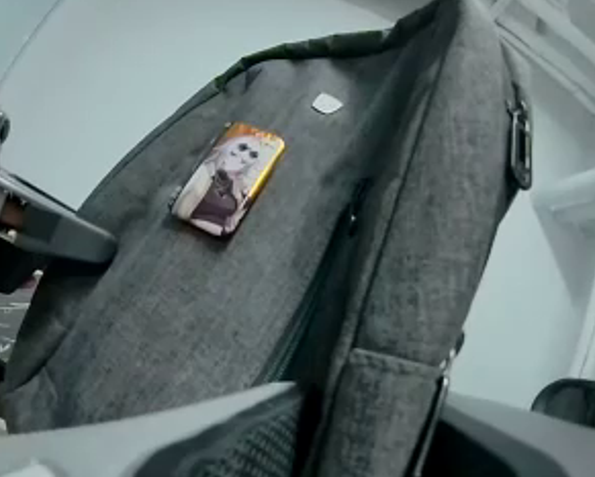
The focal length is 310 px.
<question>small picture badge visible?</question>
<answer>Yes</answer>
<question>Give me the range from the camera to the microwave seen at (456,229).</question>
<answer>I can't find the microwave in this picture.</answer>
<question>Calculate the distance from the point at (485,328) to the point at (589,99).</question>
<answer>1542 mm</answer>
<question>Work out how far the backpack seen at (299,226) is from the camera's viewpoint.</question>
<answer>149 mm</answer>
